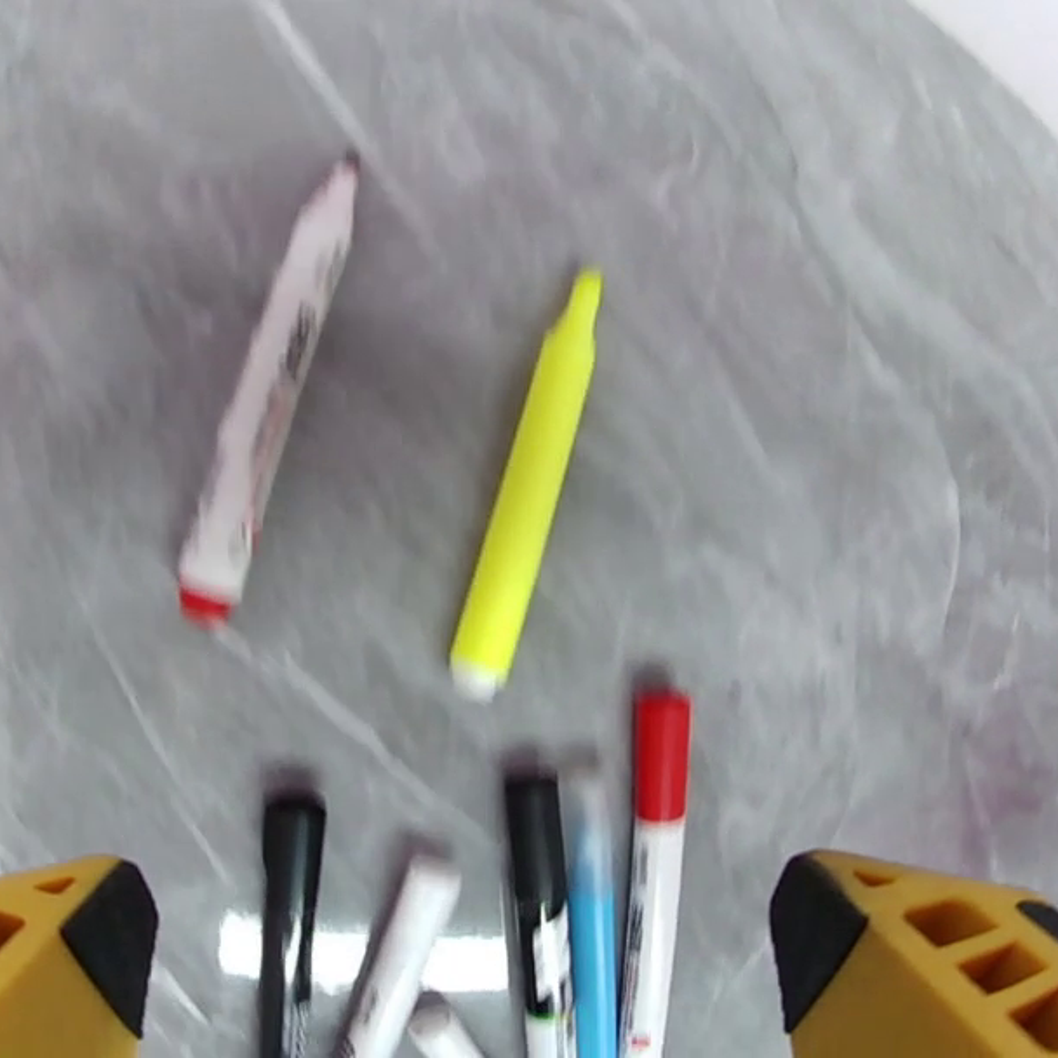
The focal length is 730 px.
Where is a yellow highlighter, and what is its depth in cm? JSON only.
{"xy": [517, 535], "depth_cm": 18.8}
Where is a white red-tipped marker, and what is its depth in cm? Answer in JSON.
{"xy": [216, 552], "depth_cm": 16.7}
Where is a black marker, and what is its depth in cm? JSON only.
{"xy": [294, 816], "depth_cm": 17.2}
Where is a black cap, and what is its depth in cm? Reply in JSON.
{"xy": [531, 796], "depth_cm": 18.9}
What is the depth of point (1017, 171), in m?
0.296
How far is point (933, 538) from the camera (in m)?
0.251
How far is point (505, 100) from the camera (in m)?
0.203
